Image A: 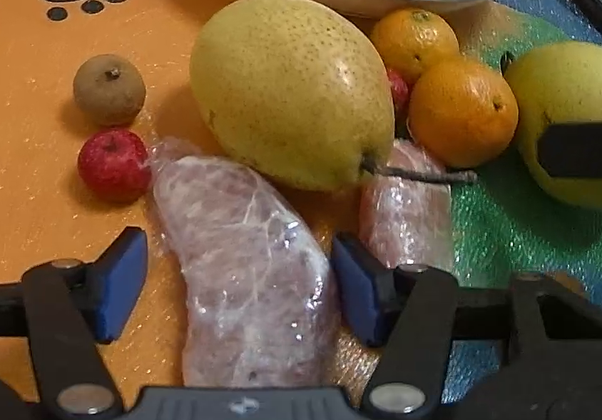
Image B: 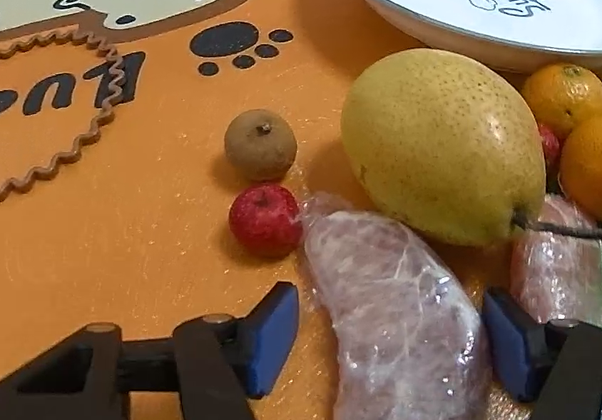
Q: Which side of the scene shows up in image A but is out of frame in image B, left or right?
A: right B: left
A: A: right
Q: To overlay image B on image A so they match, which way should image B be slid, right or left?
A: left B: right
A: A: left
